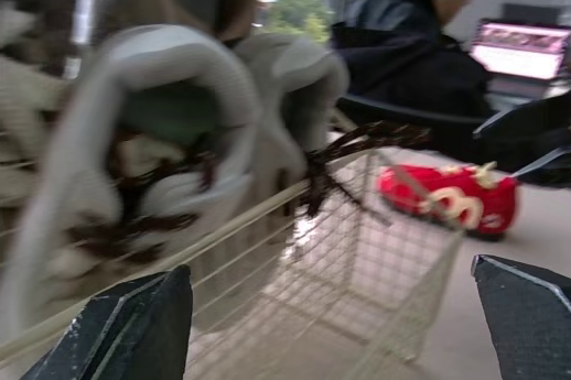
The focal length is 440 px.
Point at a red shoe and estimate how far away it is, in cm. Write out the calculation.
Position in the image: (480, 201)
Edges: (387, 200), (516, 200)
Span in the image = 516 − 387 = 129 px
Real span ≈ 13.7 cm
Distance = focal length × real span ÷ span in the image = 440 × 13.7 ÷ 129 = 46.7 cm
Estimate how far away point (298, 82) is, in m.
0.202
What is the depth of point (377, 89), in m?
0.879
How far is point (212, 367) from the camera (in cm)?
27.2
